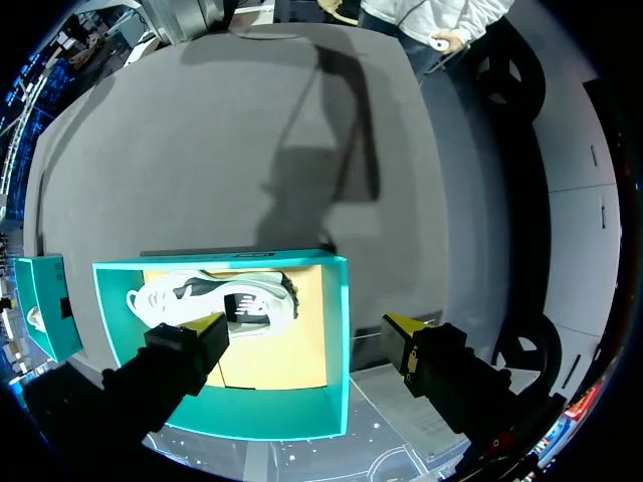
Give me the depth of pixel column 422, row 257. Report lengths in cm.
39.3 centimeters
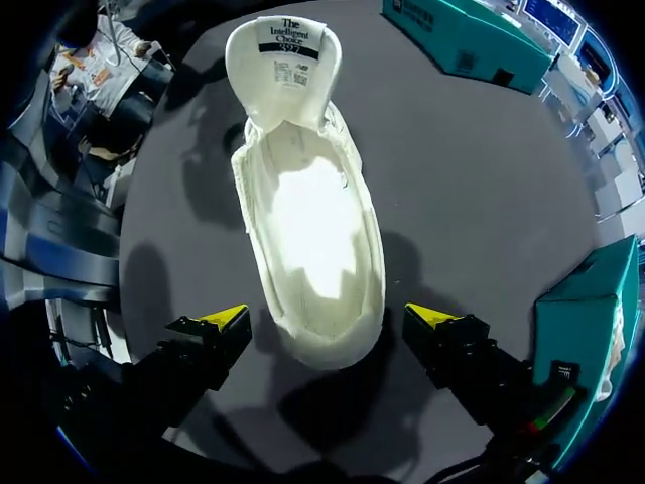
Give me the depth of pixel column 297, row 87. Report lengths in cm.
11.2 centimeters
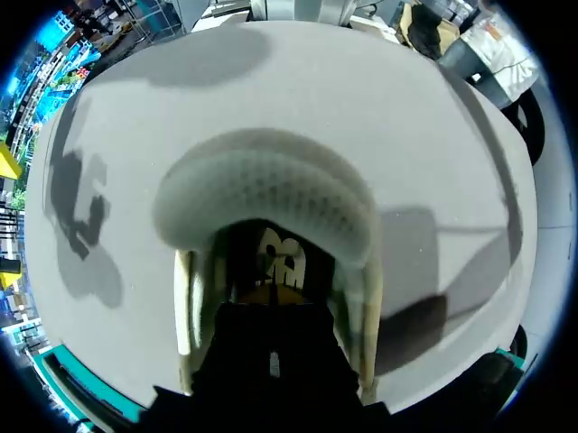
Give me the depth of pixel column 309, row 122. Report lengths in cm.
14.8 centimeters
